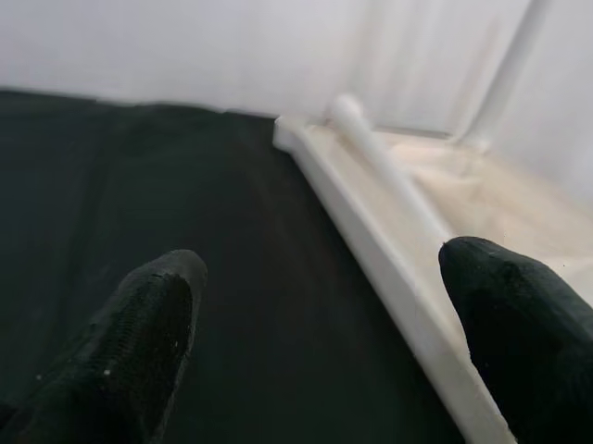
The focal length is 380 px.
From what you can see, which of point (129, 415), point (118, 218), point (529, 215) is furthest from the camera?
point (529, 215)

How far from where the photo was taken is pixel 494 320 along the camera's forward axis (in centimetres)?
7.5

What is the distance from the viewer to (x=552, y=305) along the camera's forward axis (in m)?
0.064

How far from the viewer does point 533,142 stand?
2.594 feet

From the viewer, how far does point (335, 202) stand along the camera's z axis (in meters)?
0.372

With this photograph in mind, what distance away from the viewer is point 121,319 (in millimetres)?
66

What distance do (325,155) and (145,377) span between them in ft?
1.216

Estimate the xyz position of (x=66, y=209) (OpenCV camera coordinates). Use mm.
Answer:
(-180, -11, 290)

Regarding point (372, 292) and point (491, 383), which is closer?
point (491, 383)

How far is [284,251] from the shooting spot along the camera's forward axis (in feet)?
1.022

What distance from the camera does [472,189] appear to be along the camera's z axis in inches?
16.92

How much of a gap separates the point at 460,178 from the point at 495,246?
395 mm

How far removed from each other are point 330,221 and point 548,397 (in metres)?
0.308

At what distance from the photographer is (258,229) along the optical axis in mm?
327

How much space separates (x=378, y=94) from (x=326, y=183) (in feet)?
1.140

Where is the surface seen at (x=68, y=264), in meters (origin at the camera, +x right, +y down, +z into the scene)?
(-0.153, 0.027, 0.248)

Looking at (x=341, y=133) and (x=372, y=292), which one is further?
(x=341, y=133)

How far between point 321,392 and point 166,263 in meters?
0.166

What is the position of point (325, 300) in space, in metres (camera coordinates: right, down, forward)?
(0.019, 0.057, 0.277)

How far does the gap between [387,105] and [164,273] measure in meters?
0.671

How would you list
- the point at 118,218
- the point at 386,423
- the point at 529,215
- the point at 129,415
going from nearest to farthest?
the point at 129,415 < the point at 386,423 < the point at 118,218 < the point at 529,215

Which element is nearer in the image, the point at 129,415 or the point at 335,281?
the point at 129,415

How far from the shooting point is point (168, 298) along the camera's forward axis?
0.074 metres
